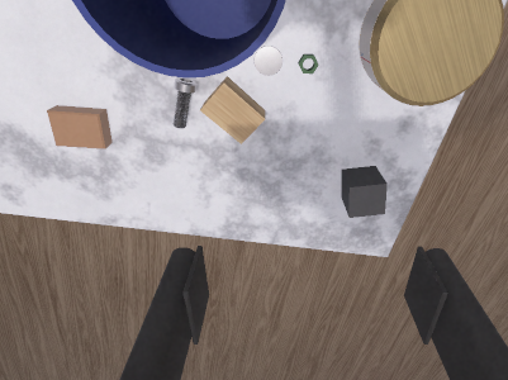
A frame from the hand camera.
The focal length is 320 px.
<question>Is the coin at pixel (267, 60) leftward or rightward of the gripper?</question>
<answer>left</answer>
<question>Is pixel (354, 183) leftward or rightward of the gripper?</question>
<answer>right</answer>
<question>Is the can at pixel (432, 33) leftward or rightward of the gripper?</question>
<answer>right</answer>
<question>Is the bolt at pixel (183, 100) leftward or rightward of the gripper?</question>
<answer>left</answer>
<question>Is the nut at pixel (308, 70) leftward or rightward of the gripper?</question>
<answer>right</answer>
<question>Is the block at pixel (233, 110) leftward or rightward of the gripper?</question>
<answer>left</answer>
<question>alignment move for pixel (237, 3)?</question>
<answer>left 1.5 inches, then up 2.9 inches</answer>
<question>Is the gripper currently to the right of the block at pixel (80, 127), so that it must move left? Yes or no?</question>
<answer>yes</answer>
